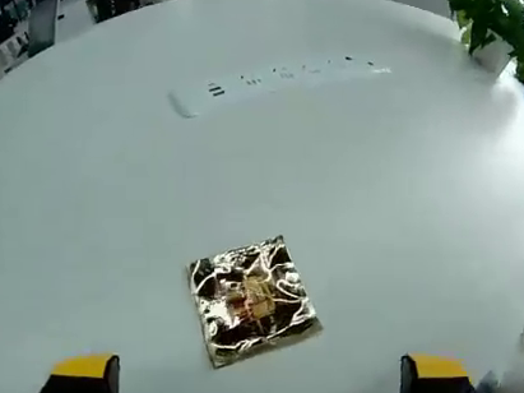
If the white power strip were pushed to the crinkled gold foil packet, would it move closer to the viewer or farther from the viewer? closer
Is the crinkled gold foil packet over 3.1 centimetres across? yes
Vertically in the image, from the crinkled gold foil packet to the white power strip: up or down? up
